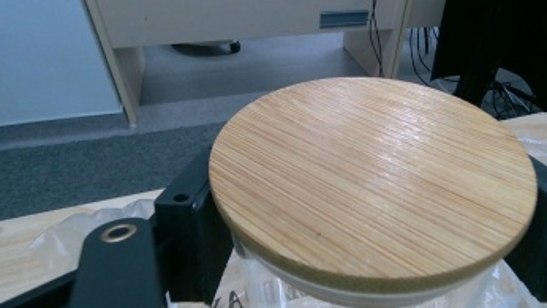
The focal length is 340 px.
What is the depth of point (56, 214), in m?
0.311
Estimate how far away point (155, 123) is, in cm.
144.1
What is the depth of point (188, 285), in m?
0.073
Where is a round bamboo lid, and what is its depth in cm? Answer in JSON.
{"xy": [373, 177], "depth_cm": 7.0}
